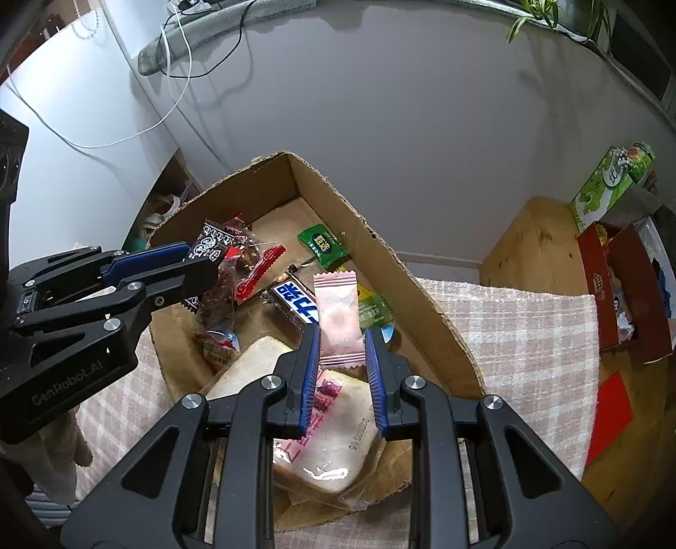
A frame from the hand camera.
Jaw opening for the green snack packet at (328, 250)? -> It's about 24 mm across.
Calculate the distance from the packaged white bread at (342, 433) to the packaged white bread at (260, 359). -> Best guess: 72 mm.
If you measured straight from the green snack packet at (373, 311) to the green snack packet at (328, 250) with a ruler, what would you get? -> approx 66 mm
